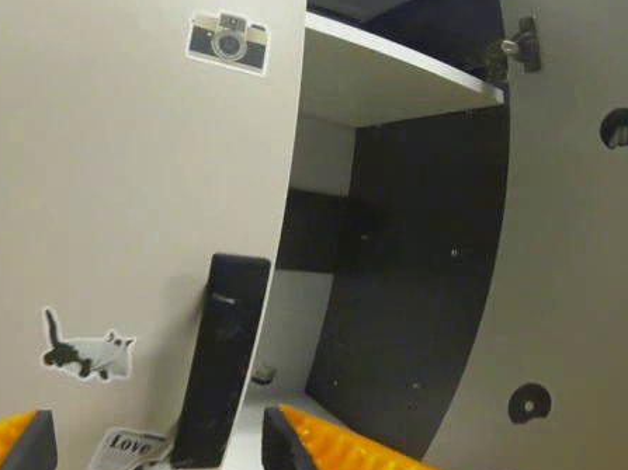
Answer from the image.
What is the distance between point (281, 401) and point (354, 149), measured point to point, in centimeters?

It comes to 42.5 centimeters.

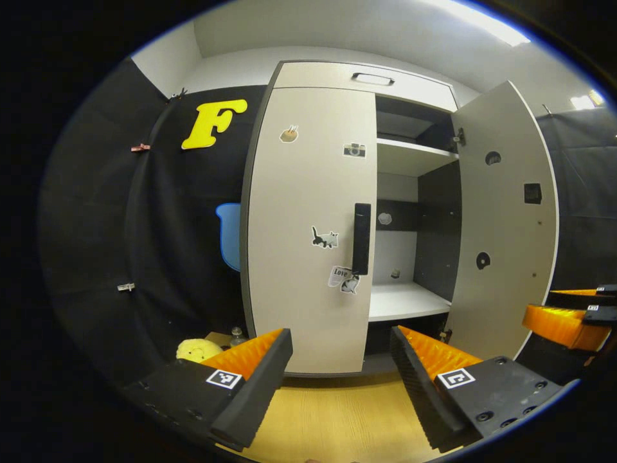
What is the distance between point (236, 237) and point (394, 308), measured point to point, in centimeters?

It comes to 64.7 centimeters.

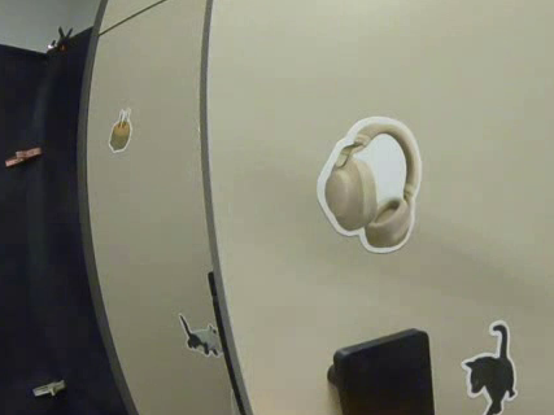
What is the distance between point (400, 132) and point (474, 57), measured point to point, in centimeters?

It comes to 4.8 centimeters.

